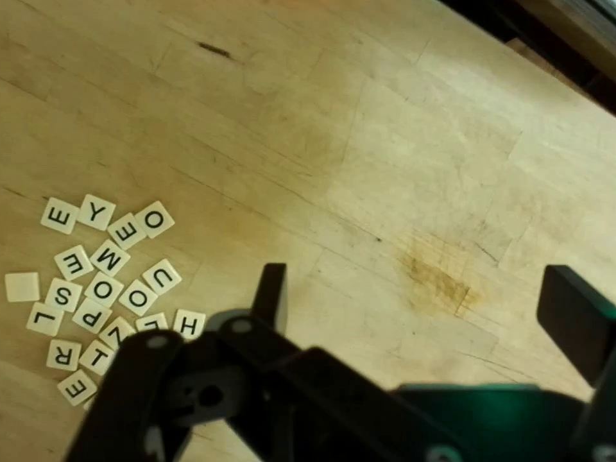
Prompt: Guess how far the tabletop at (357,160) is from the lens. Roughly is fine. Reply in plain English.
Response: Somewhere near 32 cm.

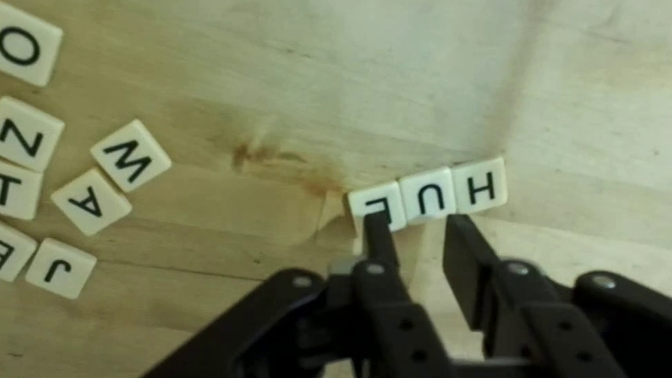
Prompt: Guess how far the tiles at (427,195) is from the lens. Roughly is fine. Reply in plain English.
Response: Somewhere near 18 cm.

